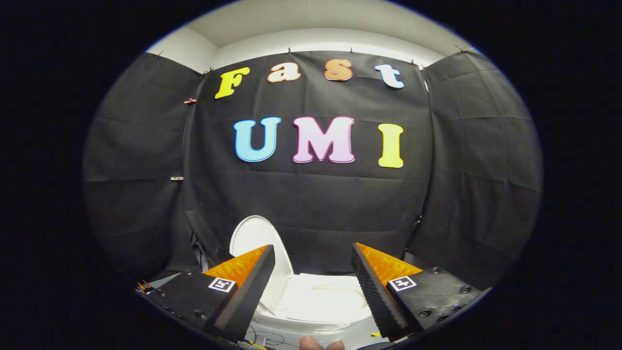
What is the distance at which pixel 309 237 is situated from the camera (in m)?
0.998

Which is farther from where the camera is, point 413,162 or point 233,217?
point 233,217

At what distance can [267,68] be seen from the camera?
88.4 centimetres

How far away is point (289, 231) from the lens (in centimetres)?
100.6

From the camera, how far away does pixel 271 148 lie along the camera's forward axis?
37.38 inches

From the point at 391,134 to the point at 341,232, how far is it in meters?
0.788

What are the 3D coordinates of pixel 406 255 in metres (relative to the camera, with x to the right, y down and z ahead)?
(0.750, 0.736, 0.965)

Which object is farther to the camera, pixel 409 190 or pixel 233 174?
pixel 233 174

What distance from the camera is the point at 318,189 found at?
3.119ft

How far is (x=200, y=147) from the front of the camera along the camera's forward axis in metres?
0.960

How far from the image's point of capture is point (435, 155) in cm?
78.0

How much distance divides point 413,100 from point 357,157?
0.642 metres

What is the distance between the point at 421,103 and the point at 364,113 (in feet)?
1.539

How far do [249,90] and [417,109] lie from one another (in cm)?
121.2

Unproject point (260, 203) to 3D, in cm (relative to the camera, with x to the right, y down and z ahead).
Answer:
(-36.7, 19.6, 99.6)

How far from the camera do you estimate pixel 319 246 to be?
3.288 feet
